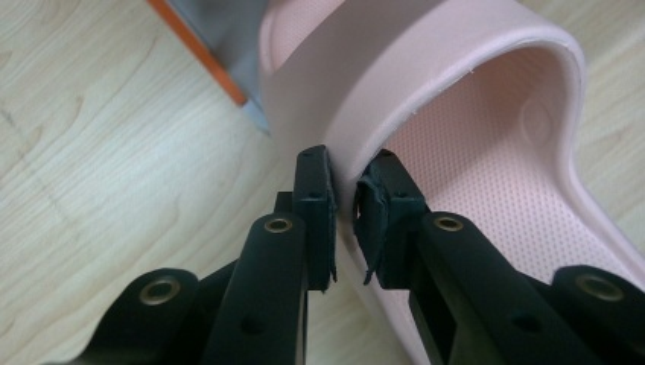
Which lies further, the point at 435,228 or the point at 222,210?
the point at 222,210

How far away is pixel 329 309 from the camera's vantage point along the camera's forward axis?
7.81 inches

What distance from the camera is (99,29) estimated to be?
0.22 metres

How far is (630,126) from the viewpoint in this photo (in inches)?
7.68

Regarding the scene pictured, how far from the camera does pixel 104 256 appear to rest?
0.692ft

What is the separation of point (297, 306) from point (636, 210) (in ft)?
0.77

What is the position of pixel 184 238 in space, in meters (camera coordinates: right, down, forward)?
(-0.086, 0.036, 0.208)

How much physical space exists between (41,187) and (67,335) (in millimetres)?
97

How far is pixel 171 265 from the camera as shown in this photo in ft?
0.68

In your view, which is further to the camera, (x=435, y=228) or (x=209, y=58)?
(x=209, y=58)

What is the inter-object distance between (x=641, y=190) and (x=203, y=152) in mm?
265

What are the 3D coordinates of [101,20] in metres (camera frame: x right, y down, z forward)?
(-0.150, -0.110, 0.223)

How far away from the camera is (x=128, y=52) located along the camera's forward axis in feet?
0.72

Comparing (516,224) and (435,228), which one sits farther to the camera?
(516,224)

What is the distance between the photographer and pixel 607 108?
197mm

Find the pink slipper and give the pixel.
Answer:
[472,137]

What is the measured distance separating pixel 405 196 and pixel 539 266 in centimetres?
12.0

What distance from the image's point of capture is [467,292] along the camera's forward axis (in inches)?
2.23
